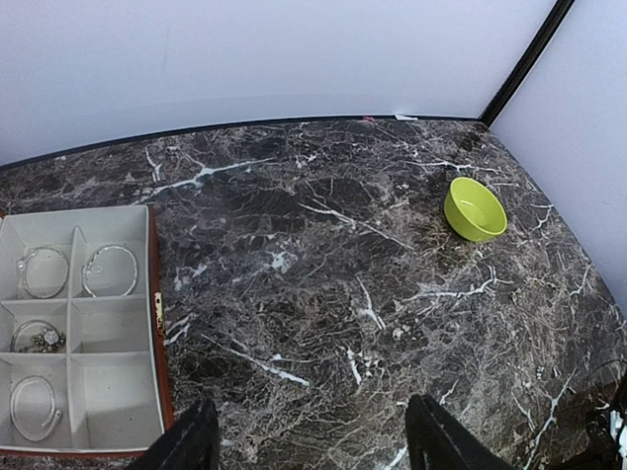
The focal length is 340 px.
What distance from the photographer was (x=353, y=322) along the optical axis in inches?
14.48

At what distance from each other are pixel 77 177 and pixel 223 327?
281 millimetres

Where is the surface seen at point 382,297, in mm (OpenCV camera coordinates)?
(83, 75, 398)

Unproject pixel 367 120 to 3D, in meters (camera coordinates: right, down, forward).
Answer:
(0.104, -0.218, 0.621)

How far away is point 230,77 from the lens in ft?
1.497

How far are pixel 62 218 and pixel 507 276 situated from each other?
61.2 centimetres

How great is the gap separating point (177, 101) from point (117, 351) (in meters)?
0.353

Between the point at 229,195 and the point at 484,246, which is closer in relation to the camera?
the point at 229,195

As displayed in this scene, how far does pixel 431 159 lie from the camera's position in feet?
1.997

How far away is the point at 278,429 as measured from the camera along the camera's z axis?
280 mm

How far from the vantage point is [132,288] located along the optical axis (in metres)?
0.308

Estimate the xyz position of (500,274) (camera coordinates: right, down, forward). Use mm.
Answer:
(299, 63, 484)

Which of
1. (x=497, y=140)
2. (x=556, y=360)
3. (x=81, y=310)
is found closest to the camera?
(x=81, y=310)

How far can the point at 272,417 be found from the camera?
285 millimetres

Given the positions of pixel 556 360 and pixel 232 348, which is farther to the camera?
pixel 556 360

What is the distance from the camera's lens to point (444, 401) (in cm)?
33.8

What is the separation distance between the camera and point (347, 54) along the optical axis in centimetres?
51.2

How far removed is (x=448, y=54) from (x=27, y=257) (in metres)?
0.785

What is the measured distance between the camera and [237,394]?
0.948ft

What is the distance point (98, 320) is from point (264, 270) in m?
0.188

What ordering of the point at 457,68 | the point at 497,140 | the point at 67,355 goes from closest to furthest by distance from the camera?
the point at 67,355, the point at 457,68, the point at 497,140

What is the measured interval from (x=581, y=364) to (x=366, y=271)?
17.02 inches

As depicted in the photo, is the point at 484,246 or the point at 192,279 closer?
the point at 192,279
